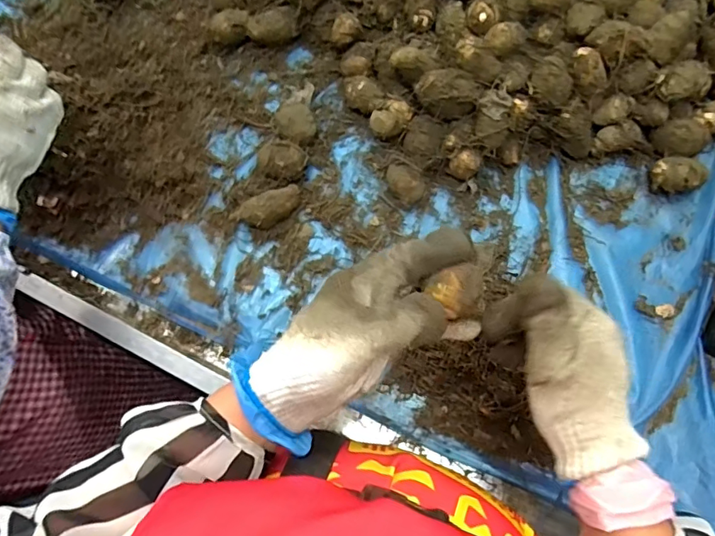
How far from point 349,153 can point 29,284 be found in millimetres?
336

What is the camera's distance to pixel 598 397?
28.5 centimetres

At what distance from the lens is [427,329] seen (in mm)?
309

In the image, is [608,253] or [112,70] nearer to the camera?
[608,253]

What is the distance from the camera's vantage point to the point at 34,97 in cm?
39.1

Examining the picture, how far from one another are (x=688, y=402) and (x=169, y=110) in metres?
0.60

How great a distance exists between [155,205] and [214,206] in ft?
0.20

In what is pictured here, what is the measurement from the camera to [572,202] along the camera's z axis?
1.642ft

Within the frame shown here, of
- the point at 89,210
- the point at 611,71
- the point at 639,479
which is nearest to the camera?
the point at 639,479

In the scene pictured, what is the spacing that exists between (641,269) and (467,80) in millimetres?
257

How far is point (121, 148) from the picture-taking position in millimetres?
518

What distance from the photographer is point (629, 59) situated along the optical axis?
17.96 inches

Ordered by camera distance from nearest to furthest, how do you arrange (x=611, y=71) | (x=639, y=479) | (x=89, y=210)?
(x=639, y=479), (x=611, y=71), (x=89, y=210)

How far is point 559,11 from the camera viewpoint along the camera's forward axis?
487 mm

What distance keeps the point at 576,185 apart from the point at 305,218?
0.943ft

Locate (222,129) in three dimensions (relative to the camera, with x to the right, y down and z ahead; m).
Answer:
(-0.144, -0.150, 0.548)

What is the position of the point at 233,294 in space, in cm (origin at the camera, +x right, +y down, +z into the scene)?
(-12.1, 2.6, 49.8)

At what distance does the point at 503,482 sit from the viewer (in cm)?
44.0

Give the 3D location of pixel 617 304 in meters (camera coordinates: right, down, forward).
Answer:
(0.255, 0.036, 0.466)

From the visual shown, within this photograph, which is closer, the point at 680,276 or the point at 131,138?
the point at 680,276

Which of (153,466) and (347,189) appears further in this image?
(347,189)

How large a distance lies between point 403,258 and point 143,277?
30.2cm

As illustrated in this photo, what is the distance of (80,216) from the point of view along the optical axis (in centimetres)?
51.7
